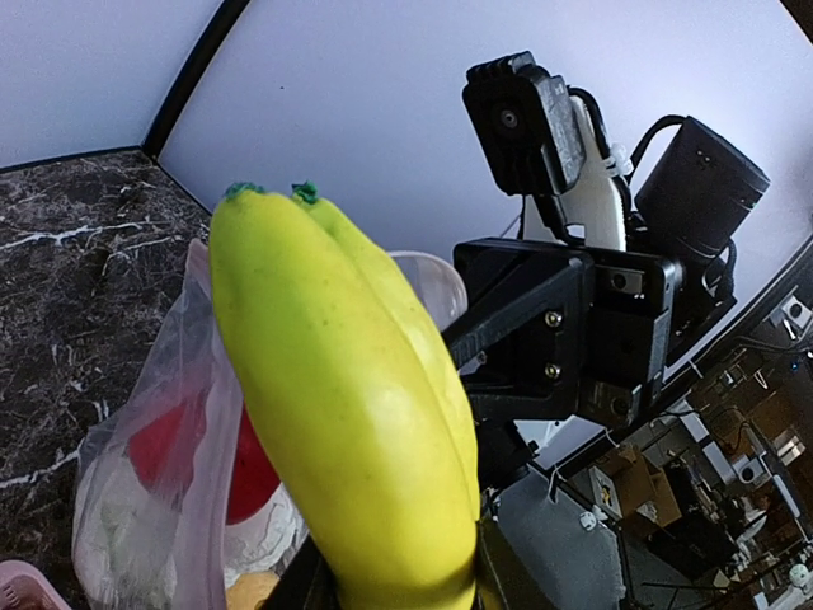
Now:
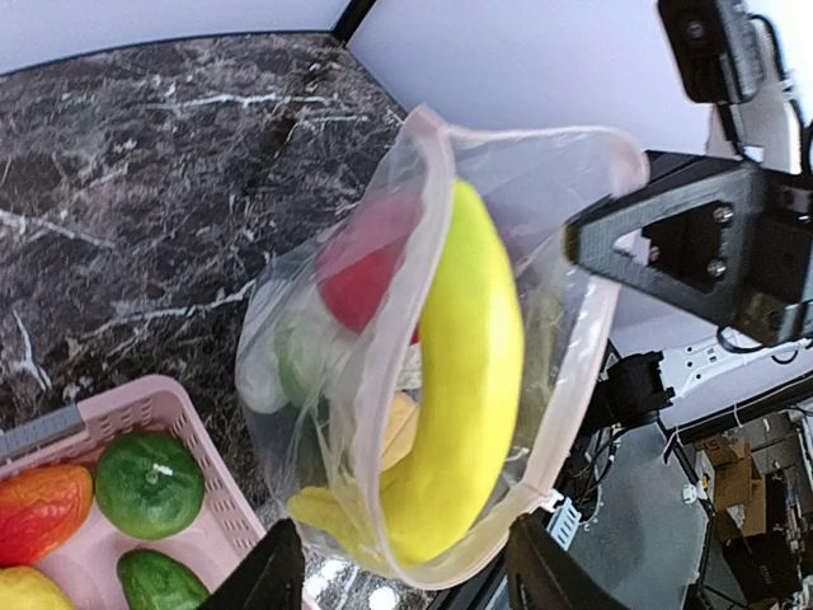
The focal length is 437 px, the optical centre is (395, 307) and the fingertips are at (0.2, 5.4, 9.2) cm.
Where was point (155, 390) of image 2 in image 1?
[13, 576]
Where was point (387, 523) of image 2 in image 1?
out of view
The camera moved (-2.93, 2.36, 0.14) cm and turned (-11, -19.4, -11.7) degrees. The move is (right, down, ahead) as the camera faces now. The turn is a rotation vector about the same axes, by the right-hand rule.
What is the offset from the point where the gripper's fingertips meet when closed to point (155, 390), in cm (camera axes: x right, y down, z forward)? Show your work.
In image 1: (13, 576)
Lens distortion: too large to triangulate
Depth ≈ 22.4 cm
Right of the camera ≈ -13.9 cm
Down from the camera ≈ 4.8 cm
Offset = (right, down, depth) − fingertips = (-13.9, 4.8, 22.4) − (0.2, 5.4, 9.2) = (-14.1, -0.6, 13.2) cm
If I closed now, would that point be between the fingertips? no
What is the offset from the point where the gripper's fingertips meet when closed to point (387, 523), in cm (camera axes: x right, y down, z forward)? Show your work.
In image 1: out of view, so can't triangulate
Depth ≈ 14.5 cm
Right of the camera ≈ -0.3 cm
Down from the camera ≈ 7.8 cm
Offset = (right, down, depth) − fingertips = (-0.3, 7.8, 14.5) − (0.2, 5.4, 9.2) = (-0.5, 2.4, 5.3) cm
If I closed now, would that point be between the fingertips? no
